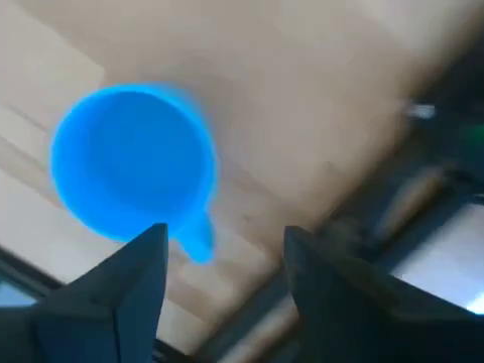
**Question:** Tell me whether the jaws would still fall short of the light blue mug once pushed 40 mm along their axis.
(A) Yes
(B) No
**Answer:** A

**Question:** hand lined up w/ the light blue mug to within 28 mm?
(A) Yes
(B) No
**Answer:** B

